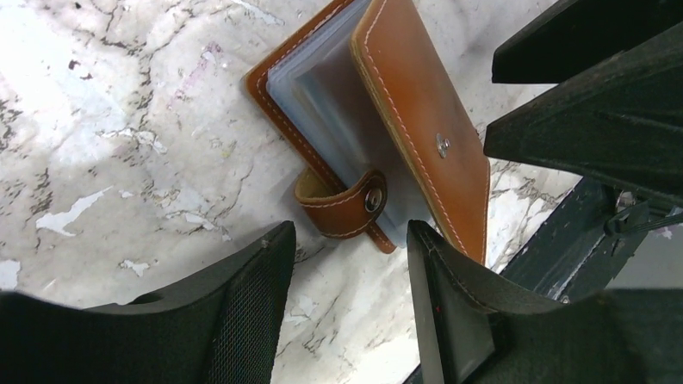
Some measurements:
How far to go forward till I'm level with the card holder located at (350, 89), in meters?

0.030 m

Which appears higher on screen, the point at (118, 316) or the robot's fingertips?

the robot's fingertips

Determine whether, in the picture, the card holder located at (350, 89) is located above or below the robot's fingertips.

above

